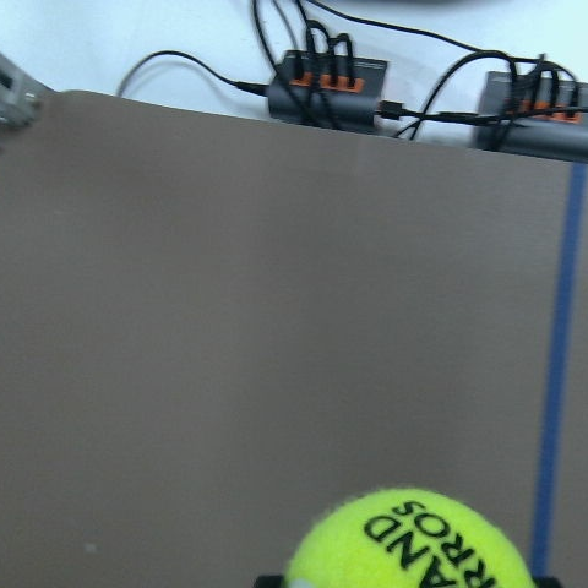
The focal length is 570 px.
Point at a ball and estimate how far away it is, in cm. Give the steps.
Pixel: (399, 538)
Edge pixels: (304, 538), (506, 538)
Apparent size = 506 - 304 = 202 px
Real size ≈ 4.5 cm
Distance = focal length * real size / apparent size = 570 * 4.5 / 202 = 12.7 cm
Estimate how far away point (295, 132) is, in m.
0.37
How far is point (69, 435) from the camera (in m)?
0.35
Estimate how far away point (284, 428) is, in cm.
33.5
